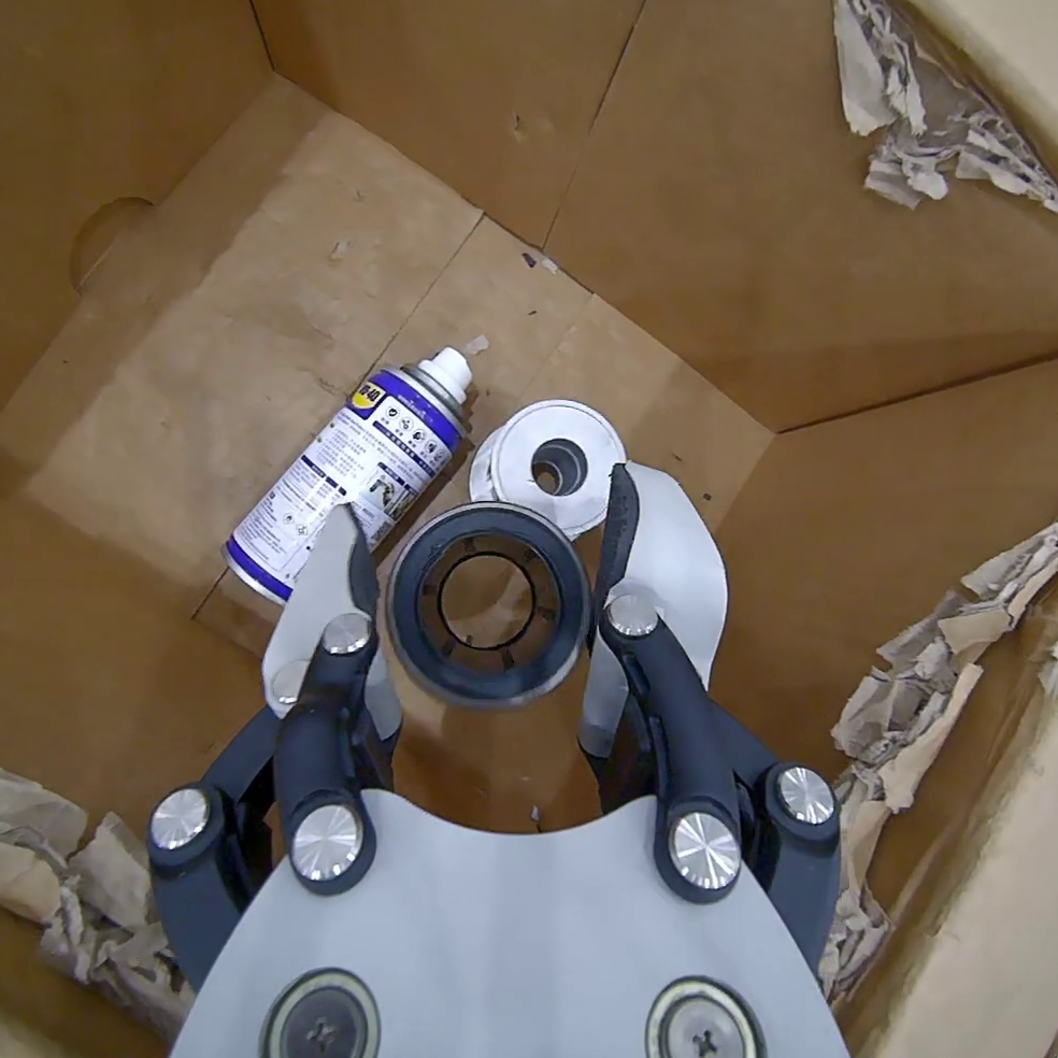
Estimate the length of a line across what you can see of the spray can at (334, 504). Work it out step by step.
Physical span ≈ 11.1 cm
Endpoints: (258, 592), (464, 357)
Span in the image = √((464 - 258)² + (592 - 357)²) = 313 px
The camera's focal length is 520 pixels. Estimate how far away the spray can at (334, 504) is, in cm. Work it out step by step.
Depth = focal length · physical span / span in the image = 520 · 11.1 / 313 = 18.4 cm
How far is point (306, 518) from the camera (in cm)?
17.4
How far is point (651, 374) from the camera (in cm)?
25.0
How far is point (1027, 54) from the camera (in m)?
0.097
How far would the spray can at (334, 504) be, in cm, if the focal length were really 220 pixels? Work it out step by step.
Depth = focal length · physical span / span in the image = 220 · 11.1 / 313 = 7.8 cm
